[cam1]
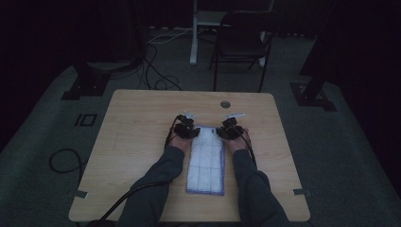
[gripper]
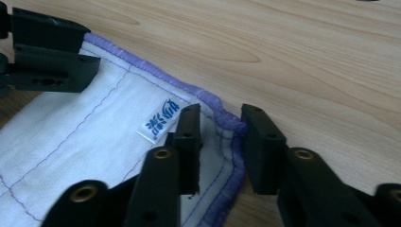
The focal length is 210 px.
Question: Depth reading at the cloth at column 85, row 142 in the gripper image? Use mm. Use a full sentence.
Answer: The photo places the cloth at column 85, row 142 in the gripper image at a depth of 100 mm.

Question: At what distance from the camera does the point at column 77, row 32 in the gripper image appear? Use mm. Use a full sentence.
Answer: The distance between the camera and the point at column 77, row 32 in the gripper image comes out to 138 mm.

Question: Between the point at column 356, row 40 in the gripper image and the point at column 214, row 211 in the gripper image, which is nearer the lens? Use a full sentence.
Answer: Of the point at column 214, row 211 in the gripper image and the point at column 356, row 40 in the gripper image, nearest the camera position is the point at column 214, row 211 in the gripper image.

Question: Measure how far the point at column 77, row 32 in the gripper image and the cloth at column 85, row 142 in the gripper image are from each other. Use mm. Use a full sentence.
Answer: The Euclidean distance from the point at column 77, row 32 in the gripper image to the cloth at column 85, row 142 in the gripper image measures 83 mm.

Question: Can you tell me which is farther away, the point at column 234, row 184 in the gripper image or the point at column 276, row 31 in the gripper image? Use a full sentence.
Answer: Of the pair the point at column 234, row 184 in the gripper image and the point at column 276, row 31 in the gripper image, the one farther out is the point at column 276, row 31 in the gripper image.

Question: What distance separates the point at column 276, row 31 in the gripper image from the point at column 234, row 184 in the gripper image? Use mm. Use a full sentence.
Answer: The distance from the point at column 276, row 31 in the gripper image to the point at column 234, row 184 in the gripper image is 108 mm.

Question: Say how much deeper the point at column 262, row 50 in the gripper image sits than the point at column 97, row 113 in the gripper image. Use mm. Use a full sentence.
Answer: Along the optical axis, the point at column 262, row 50 in the gripper image lies beyond the point at column 97, row 113 in the gripper image by 27 mm.

